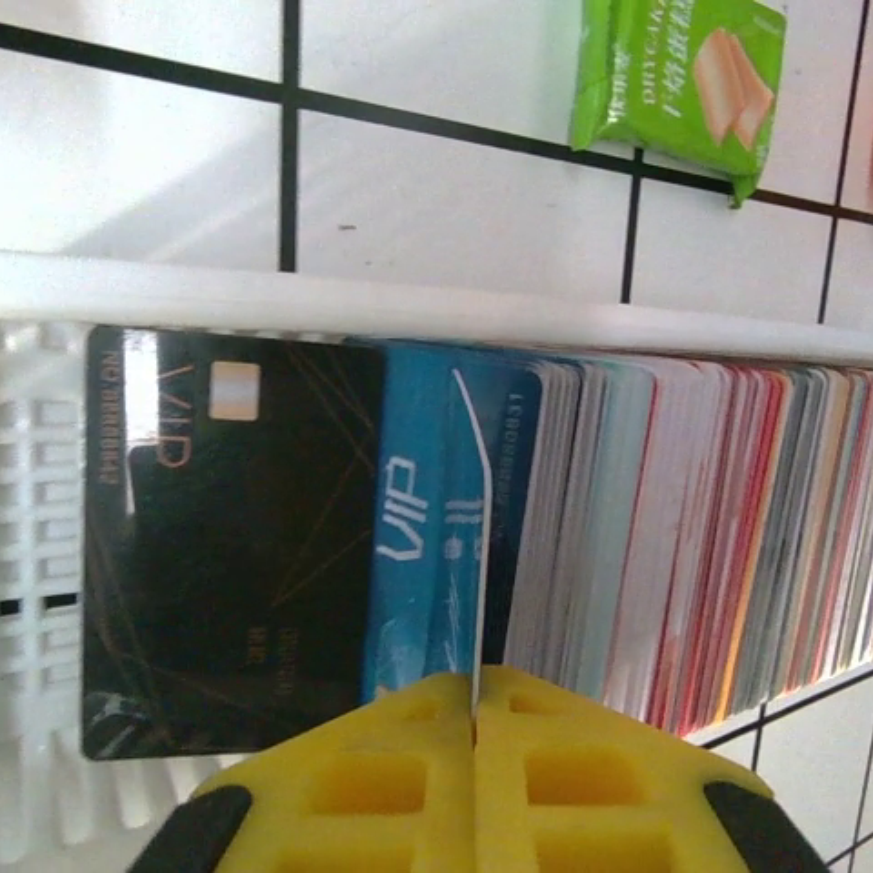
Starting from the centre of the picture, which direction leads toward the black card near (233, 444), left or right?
left

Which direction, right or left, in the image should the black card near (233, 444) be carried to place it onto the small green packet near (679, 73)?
right

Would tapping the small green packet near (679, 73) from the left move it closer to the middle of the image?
no

